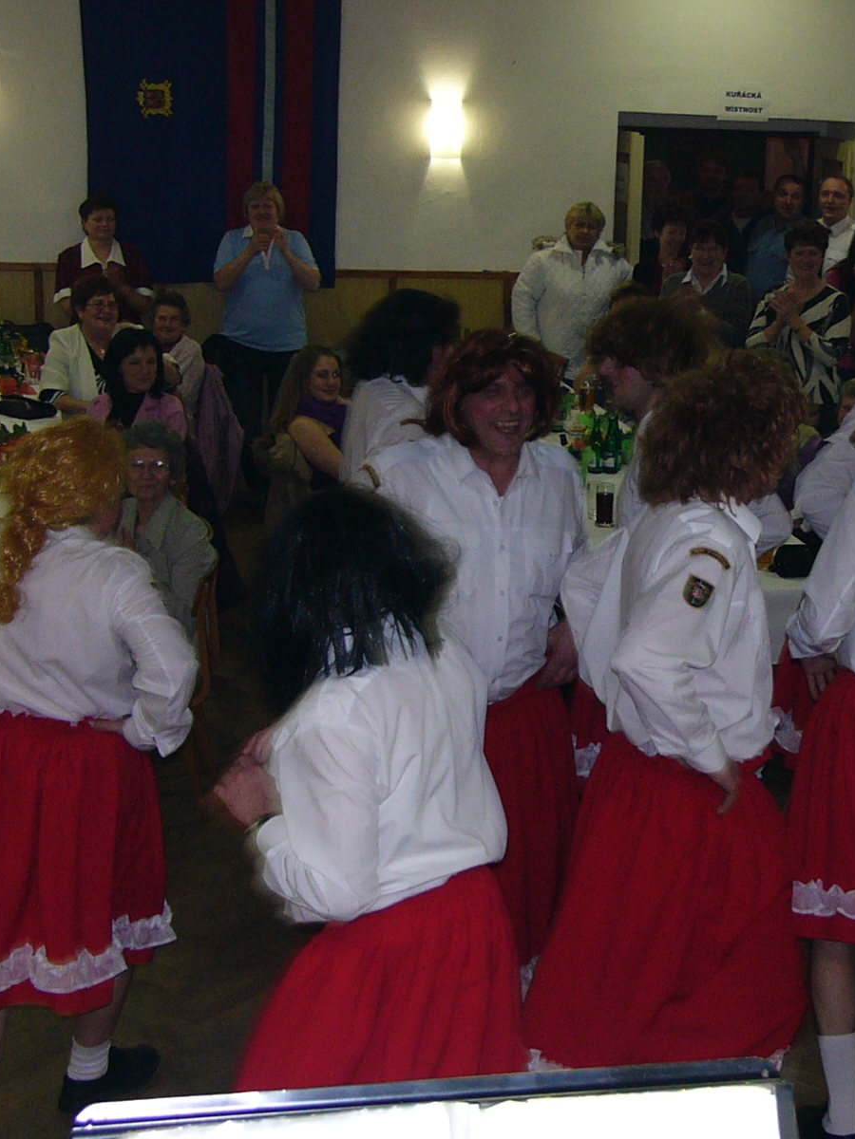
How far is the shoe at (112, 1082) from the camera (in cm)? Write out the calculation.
Edge pixels: (58, 1101), (159, 1054)
True size across the line of sight ≈ 26.4 cm
Size in the image = √((159 − 58)² + (1101 − 1054)²) = 111 px
Focal length ≈ 2100 px
Distance from the camera = focal length × true size / size in the image = 2100 × 26.4 / 111 = 499.5 cm
